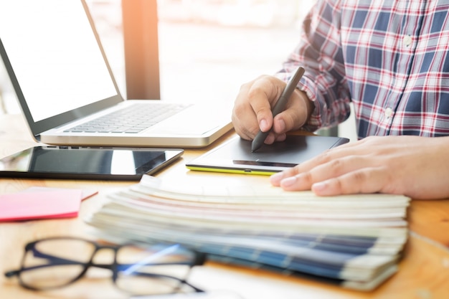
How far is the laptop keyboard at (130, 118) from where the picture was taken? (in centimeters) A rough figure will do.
About 103 cm from the camera.
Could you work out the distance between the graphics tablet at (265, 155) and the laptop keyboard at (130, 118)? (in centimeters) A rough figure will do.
They're about 26 cm apart.
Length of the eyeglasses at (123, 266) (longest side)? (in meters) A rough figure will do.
Roughly 0.15 m.
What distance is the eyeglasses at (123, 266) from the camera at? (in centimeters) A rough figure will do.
57 cm or so.
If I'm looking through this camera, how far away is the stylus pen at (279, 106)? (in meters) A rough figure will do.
The camera is 0.93 m from the stylus pen at (279, 106).
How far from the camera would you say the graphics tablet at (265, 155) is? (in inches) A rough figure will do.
I'd estimate 33 in.
